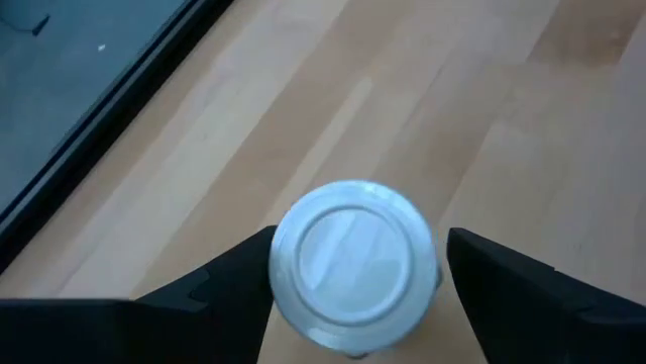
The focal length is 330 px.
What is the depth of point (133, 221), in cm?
23.0
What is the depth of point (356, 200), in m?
0.089
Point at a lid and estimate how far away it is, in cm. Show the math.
Location: (353, 264)
Edges: (316, 340), (391, 189)
Apparent size = sqrt((391 - 316)^2 + (340 - 189)^2) = 169 px
Physical size ≈ 4.4 cm
Depth = focal length * physical size / apparent size = 330 * 4.4 / 169 = 8.6 cm
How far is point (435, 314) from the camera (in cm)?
17.3
